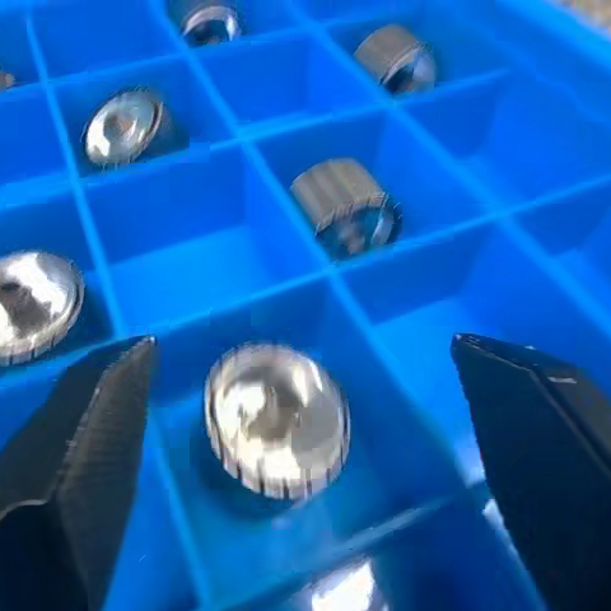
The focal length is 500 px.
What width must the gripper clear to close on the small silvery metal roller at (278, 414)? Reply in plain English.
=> For the small silvery metal roller at (278, 414), the width is 31 mm.
